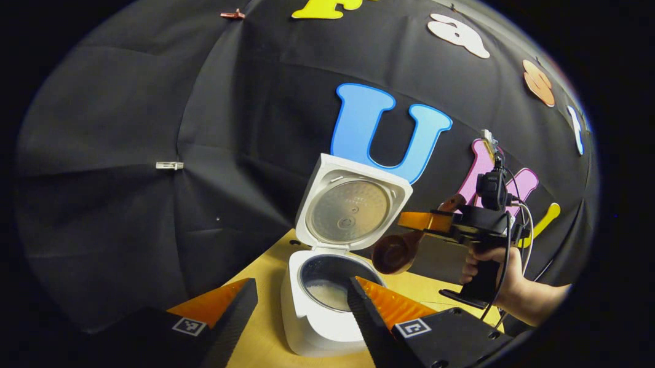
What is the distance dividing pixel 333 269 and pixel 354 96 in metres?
0.54

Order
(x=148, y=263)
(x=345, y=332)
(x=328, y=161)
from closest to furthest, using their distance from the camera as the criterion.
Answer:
(x=345, y=332)
(x=328, y=161)
(x=148, y=263)

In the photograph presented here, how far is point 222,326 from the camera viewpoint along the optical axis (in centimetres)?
6.3

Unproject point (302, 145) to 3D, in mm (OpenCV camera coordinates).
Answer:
(-76, -134, 593)

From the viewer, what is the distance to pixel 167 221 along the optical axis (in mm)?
492

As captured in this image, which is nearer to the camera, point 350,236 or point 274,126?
point 350,236

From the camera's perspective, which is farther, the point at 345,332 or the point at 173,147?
the point at 173,147

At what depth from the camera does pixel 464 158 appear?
1.579ft

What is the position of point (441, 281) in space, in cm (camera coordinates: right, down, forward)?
(53.9, 48.5, 68.8)

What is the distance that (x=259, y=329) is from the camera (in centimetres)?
29.6

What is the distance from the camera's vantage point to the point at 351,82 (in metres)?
0.49

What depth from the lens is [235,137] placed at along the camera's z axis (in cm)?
61.3

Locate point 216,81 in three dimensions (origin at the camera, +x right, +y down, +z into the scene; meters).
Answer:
(-0.350, -0.399, 0.496)

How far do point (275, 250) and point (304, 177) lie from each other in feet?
0.99

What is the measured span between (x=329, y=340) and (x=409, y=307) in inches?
7.71

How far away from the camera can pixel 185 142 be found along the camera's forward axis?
503 mm

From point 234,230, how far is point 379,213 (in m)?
0.58

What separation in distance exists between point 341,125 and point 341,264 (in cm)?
43.1

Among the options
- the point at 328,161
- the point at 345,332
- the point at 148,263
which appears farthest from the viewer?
the point at 148,263

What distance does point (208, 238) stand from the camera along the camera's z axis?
0.64m

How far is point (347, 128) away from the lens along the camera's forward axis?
0.54 meters

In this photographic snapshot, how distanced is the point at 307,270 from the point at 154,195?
523 millimetres

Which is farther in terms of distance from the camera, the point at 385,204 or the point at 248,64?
the point at 248,64
